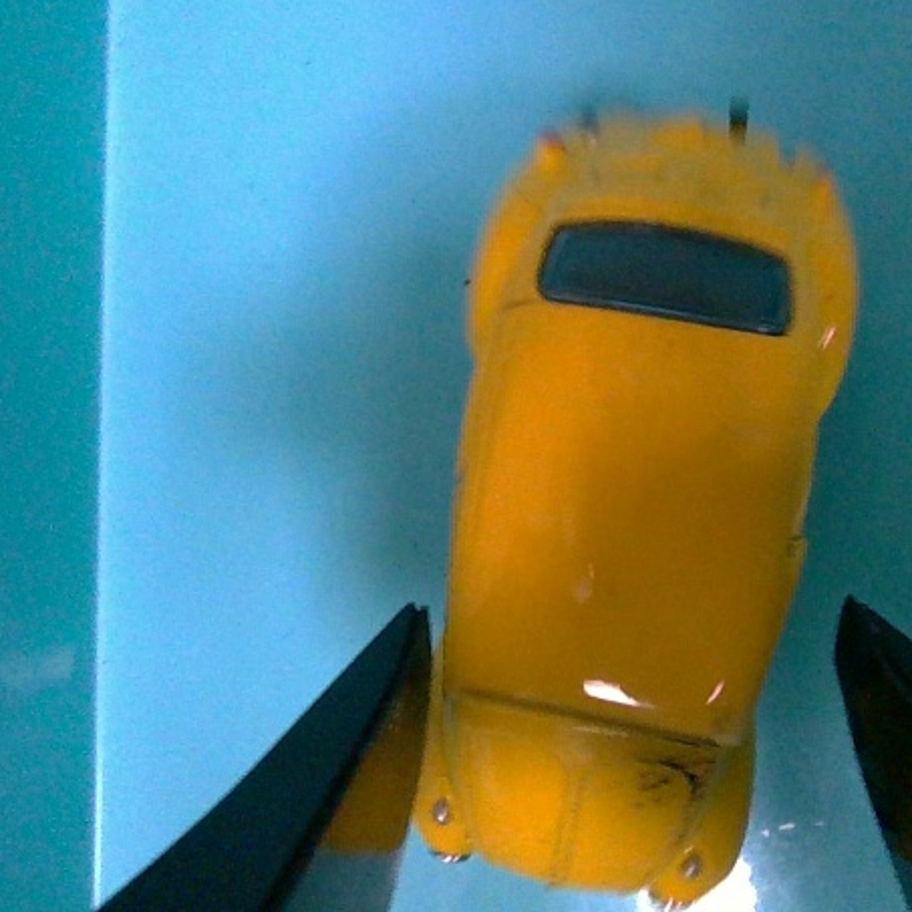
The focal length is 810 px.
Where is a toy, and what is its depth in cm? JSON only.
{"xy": [661, 319], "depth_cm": 8.5}
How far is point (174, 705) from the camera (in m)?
0.141
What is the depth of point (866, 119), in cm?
12.1
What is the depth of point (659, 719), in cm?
8.5
